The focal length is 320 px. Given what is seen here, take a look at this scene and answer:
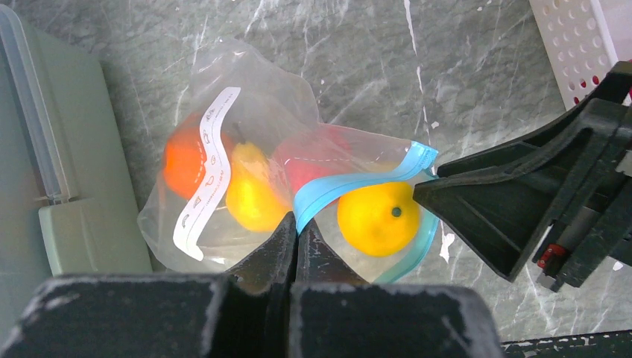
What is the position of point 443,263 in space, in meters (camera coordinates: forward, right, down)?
(0.356, 0.142, 0.092)

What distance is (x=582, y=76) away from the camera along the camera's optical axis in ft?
0.91

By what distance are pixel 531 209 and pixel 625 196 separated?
4.0 cm

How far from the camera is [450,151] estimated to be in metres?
0.34

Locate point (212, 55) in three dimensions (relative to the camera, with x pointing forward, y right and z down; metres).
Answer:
(0.354, -0.114, -0.139)

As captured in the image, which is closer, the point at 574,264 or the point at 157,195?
the point at 574,264

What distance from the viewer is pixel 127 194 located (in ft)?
1.19

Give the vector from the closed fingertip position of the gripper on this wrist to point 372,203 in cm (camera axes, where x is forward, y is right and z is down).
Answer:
(7.5, 4.6, -0.2)

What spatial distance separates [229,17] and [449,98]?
251 millimetres

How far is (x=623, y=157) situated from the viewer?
0.384 ft

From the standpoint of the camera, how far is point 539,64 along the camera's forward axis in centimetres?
32.1

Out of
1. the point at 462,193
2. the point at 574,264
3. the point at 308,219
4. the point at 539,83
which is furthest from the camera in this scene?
the point at 539,83

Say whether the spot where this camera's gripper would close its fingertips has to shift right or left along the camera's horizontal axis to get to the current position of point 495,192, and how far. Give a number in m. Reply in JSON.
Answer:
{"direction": "right", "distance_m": 0.105}

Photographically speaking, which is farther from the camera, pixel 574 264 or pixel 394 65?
pixel 394 65

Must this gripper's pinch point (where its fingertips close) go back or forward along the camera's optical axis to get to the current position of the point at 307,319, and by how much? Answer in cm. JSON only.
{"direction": "back", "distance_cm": 11.8}

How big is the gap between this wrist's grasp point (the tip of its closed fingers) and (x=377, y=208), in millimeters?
89

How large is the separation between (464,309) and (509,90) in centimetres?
36.3

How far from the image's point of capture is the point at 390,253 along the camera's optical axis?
23.2 centimetres

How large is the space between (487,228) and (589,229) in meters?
0.05

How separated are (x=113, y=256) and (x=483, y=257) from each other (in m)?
0.32

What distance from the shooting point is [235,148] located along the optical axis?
1.026ft

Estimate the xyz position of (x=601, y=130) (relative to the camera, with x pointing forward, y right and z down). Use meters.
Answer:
(0.118, 0.107, -0.019)

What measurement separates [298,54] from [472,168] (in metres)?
0.22

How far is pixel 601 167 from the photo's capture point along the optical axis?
0.12 meters

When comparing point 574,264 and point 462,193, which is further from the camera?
point 462,193

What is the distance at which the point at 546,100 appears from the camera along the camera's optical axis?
0.32 meters

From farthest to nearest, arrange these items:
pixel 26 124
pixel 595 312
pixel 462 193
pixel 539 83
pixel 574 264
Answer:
1. pixel 595 312
2. pixel 539 83
3. pixel 26 124
4. pixel 462 193
5. pixel 574 264
